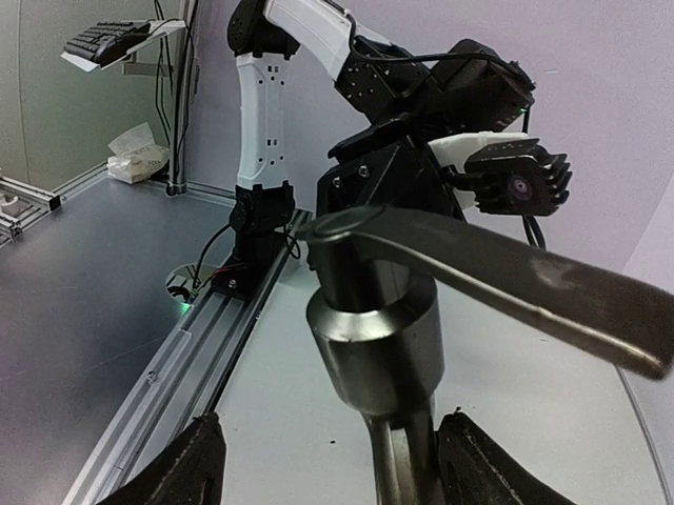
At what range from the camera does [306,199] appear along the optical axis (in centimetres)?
75.0

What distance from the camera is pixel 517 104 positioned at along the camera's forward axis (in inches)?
8.88

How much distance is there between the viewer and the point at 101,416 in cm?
32.8

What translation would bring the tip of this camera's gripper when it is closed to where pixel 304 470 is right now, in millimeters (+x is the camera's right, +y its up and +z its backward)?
(-29, -185, -251)

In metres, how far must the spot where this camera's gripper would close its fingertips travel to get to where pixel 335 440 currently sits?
0.334

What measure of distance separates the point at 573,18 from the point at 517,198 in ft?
1.990

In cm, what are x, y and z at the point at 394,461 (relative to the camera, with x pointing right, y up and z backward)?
(1.6, -5.1, -7.8)

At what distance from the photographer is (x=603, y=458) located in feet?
1.264

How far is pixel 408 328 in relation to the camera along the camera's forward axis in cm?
6.8

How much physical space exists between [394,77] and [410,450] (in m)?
0.287

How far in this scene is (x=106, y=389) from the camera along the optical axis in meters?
0.357

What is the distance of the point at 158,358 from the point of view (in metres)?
0.416

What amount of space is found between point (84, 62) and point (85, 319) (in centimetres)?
45.7

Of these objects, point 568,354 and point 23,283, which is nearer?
point 23,283

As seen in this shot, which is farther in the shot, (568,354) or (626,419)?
(568,354)

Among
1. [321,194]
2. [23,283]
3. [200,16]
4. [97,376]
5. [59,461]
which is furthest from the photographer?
[200,16]

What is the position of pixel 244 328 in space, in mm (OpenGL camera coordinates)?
(-119, -107, -495)

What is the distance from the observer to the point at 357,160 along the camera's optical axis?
21.4 cm

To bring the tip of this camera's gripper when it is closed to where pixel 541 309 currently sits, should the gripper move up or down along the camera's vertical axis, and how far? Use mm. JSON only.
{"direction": "up", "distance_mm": 44}

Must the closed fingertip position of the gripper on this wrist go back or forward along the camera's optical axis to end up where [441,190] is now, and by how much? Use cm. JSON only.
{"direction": "forward", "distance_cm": 11.8}

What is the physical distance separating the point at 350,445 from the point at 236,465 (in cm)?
13.2

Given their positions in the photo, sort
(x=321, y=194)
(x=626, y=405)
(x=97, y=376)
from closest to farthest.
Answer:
(x=321, y=194), (x=97, y=376), (x=626, y=405)

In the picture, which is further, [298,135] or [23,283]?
[298,135]

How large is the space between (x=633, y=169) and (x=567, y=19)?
0.342 meters

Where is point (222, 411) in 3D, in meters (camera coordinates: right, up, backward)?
(-0.125, -0.187, -0.386)

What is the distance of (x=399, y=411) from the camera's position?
3.05 inches

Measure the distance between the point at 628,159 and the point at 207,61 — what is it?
0.893 meters
